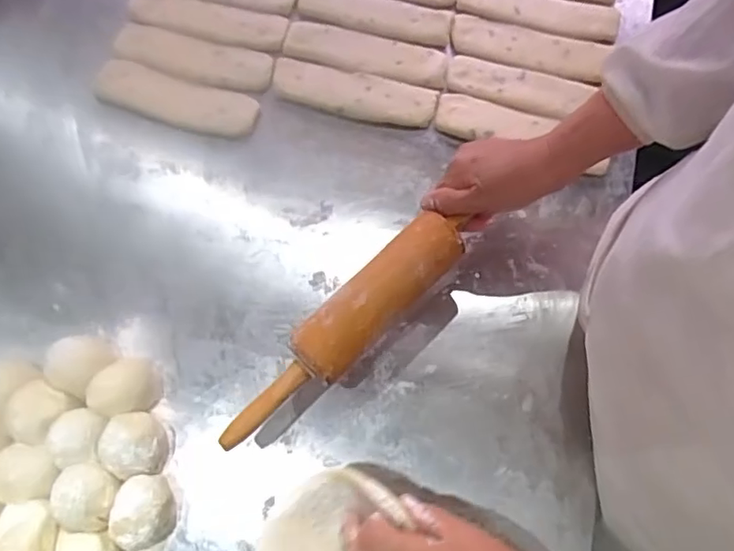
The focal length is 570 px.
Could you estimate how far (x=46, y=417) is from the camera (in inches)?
19.10

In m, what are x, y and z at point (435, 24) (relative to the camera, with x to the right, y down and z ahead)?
(0.078, -0.287, 0.650)

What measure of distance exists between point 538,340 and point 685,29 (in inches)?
11.08

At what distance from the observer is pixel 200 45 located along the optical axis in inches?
25.57

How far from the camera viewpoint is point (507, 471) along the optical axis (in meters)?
0.50

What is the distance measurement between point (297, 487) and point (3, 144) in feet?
6.83

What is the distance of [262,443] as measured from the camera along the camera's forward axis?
1.713ft

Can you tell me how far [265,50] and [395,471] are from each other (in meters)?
0.47

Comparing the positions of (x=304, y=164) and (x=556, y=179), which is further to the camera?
(x=304, y=164)

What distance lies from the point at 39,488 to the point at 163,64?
451mm

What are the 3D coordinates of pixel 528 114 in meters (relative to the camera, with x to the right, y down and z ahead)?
(0.173, -0.172, 0.610)

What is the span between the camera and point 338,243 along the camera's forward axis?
0.58 metres

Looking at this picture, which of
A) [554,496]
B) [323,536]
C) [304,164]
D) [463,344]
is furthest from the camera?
[304,164]

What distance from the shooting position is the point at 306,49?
645 mm

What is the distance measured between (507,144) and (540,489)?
0.30m

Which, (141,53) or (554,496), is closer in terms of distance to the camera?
(554,496)

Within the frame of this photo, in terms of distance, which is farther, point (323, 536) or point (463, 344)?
point (463, 344)

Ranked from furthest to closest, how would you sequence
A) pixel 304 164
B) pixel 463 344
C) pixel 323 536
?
pixel 304 164 → pixel 463 344 → pixel 323 536

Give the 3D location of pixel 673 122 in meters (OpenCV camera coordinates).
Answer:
(0.216, -0.107, 0.400)

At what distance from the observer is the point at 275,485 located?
1.675 ft

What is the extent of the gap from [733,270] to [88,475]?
0.47m

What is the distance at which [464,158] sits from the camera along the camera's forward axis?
48.3 centimetres

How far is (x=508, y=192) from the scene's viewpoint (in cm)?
46.8
